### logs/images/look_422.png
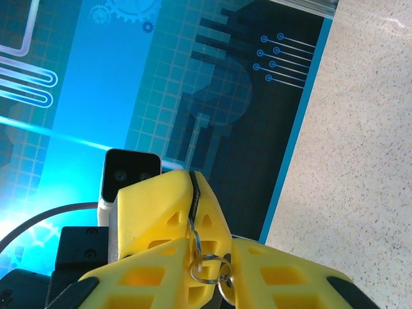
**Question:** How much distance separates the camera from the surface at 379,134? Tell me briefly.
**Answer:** Close to 32.3 cm.

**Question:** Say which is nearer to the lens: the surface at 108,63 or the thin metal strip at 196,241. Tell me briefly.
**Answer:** Going with the thin metal strip at 196,241.

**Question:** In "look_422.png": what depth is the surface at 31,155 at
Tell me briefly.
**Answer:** About 64.4 cm from the camera.

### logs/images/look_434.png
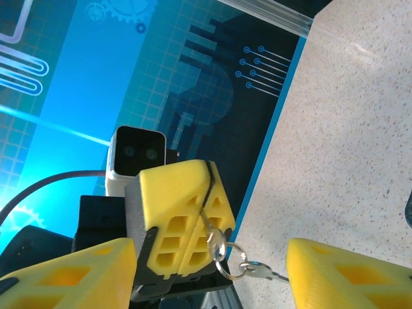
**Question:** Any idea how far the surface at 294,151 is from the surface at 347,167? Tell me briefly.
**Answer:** 17.5 cm

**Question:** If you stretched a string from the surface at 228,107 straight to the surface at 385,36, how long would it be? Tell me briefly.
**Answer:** 41.4 cm

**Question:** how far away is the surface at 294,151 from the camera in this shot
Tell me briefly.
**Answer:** Roughly 52.2 cm from the viewpoint.

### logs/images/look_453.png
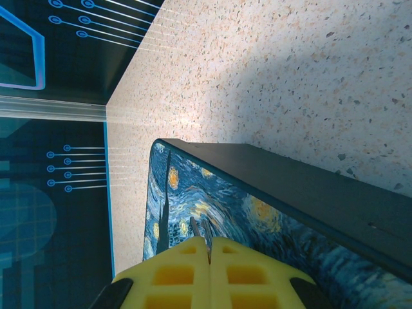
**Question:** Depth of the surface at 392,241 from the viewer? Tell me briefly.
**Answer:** It's roughly 6.3 cm from the lens.

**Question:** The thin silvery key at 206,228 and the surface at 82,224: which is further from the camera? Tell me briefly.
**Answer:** The surface at 82,224 is the more distant one.

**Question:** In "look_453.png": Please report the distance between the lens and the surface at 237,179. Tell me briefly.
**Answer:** It's roughly 9.6 cm from the lens.

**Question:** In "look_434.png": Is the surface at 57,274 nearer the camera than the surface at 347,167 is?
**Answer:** yes

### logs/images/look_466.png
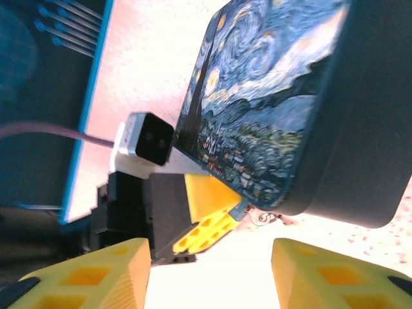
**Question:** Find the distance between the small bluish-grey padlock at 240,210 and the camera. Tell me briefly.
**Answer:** It's roughly 17.1 cm from the lens.

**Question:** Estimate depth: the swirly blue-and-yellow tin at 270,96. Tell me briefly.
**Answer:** The camera is 11.6 cm from the swirly blue-and-yellow tin at 270,96.

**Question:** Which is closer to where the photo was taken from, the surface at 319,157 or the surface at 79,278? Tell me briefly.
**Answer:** The nearer one is the surface at 79,278.

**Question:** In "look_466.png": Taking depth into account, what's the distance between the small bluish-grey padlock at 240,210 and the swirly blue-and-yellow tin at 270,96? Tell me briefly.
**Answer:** Roughly 8.5 cm in a straight line.

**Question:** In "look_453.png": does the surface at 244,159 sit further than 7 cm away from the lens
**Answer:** yes

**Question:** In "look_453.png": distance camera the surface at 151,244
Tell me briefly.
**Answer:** Estimated at 17.4 cm.

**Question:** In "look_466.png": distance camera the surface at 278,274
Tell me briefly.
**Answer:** It's about 8.6 cm away.

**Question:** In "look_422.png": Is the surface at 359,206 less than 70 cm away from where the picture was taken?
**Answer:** yes

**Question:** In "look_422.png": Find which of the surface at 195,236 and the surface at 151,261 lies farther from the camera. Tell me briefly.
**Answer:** The surface at 195,236 sits farther back.

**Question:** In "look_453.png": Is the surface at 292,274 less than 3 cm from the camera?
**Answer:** no

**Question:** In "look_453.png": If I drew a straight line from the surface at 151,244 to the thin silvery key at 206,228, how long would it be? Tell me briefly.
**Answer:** Roughly 7.5 cm in a straight line.

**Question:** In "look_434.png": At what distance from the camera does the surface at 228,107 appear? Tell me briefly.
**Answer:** Maybe 72.5 cm.

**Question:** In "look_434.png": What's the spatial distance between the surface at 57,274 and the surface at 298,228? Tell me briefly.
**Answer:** About 40.4 cm apart.

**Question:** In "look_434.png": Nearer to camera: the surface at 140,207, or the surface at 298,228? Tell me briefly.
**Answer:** It looks like the surface at 140,207 is nearer.

